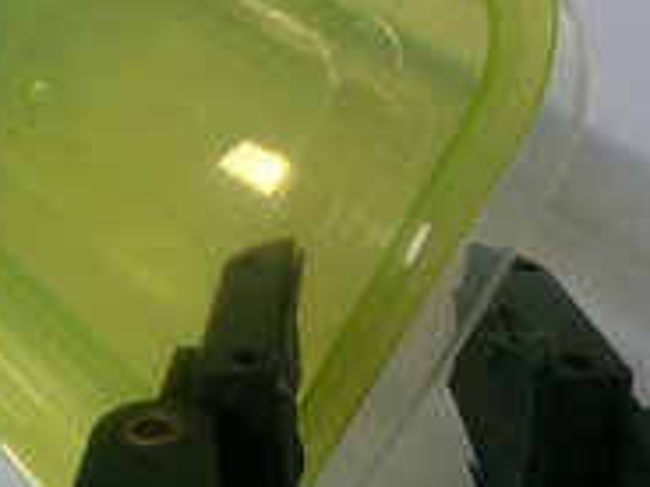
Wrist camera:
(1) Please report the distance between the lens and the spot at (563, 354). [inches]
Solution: 3.0 inches
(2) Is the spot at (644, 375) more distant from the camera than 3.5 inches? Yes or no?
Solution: yes
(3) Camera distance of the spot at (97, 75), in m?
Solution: 0.165 meters
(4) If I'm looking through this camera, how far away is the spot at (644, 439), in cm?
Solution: 6.9 centimeters
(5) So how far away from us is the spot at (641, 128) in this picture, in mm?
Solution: 173 millimeters
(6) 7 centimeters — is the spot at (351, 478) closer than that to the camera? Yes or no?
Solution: no
